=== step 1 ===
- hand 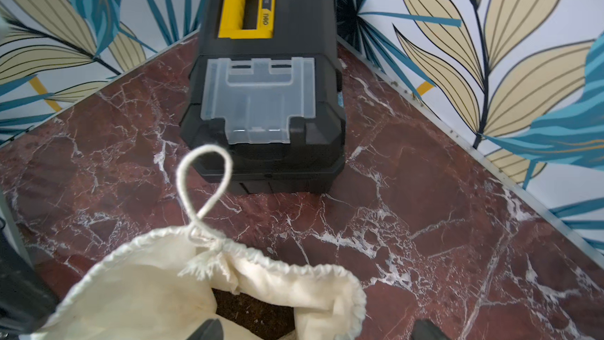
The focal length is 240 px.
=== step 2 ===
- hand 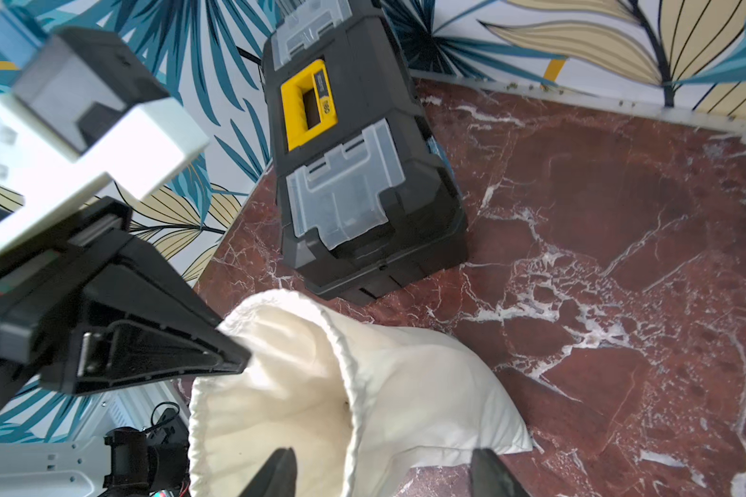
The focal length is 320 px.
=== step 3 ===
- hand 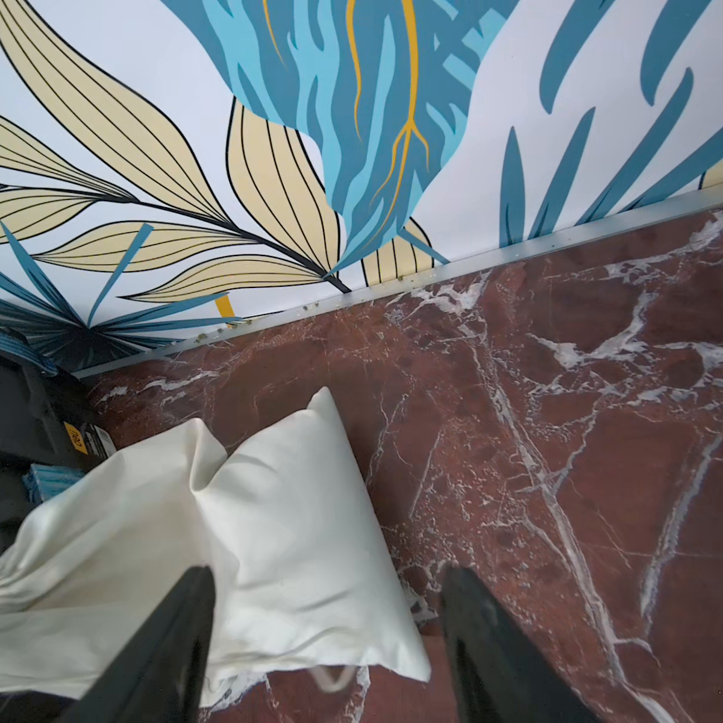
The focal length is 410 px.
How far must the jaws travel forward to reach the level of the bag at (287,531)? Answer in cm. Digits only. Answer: 12
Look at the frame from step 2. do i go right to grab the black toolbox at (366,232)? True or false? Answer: False
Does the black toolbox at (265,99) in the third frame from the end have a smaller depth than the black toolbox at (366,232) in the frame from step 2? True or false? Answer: True
